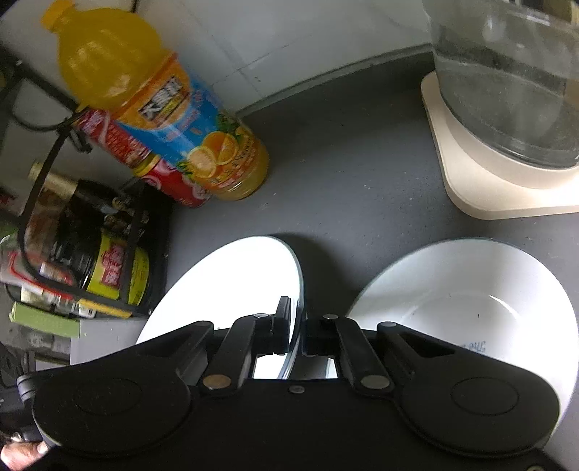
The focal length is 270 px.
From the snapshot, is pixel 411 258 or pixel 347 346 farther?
pixel 411 258

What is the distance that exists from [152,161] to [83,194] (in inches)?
4.33

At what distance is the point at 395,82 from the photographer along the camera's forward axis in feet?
0.777

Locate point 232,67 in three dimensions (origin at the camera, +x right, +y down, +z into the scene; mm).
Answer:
(-68, -177, 232)

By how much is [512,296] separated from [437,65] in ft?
0.546

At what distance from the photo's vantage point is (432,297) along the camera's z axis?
0.561 feet

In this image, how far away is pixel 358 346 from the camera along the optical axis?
75 mm

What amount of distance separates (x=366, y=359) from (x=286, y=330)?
0.042 meters

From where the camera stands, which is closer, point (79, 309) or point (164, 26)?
point (164, 26)

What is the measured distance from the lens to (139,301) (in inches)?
10.51

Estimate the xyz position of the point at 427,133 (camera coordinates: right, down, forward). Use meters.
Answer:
(0.124, -0.100, 0.221)

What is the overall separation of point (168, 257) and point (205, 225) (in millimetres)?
71

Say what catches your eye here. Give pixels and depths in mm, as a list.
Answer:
- orange juice bottle (170, 109): 177 mm
- red can (159, 170): 262 mm
- white bowl (470, 301): 159 mm
- white disc (232, 286): 199 mm

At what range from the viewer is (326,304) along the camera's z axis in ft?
0.696

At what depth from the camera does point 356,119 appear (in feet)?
0.870

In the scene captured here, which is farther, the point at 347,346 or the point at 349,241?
the point at 349,241

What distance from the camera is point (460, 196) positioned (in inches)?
6.57

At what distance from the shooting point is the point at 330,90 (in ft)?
0.831
